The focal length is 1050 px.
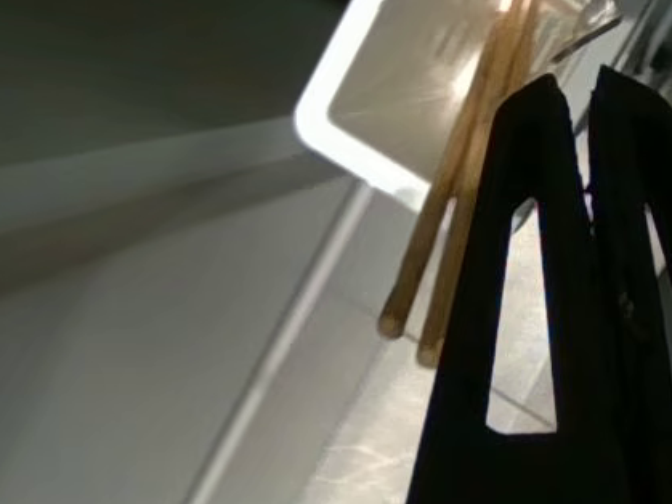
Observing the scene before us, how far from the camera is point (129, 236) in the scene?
346mm

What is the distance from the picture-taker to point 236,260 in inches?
17.15

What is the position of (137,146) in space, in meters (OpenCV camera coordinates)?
(-0.060, -0.033, 0.329)

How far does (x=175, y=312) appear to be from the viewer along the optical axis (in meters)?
0.41

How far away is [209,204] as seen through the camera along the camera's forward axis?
1.273 ft

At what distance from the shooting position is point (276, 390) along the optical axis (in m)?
0.61

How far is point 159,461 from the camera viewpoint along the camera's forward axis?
48.1cm

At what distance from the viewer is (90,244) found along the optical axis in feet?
1.07

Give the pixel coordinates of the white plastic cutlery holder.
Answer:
(369, 127)

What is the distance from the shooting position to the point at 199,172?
1.210 ft

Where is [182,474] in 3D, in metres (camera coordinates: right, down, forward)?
(-0.071, 0.105, 0.524)
